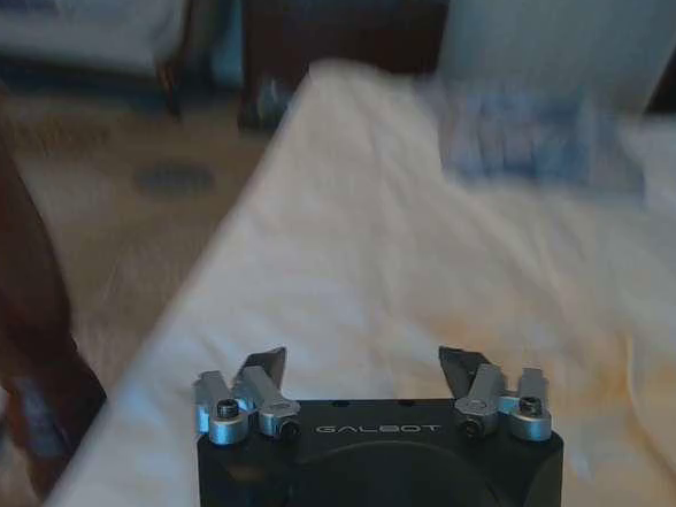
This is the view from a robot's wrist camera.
The range from the camera to point (361, 48) is 9 feet.
The photo places point (114, 47) at a depth of 8 feet.
Point (321, 46) is at a depth of 9 feet.
Point (308, 27) sits 8 feet from the camera.
In camera coordinates, point (488, 16) has a depth of 9 feet.
The estimated depth of point (328, 262) from the camera is 2 feet.
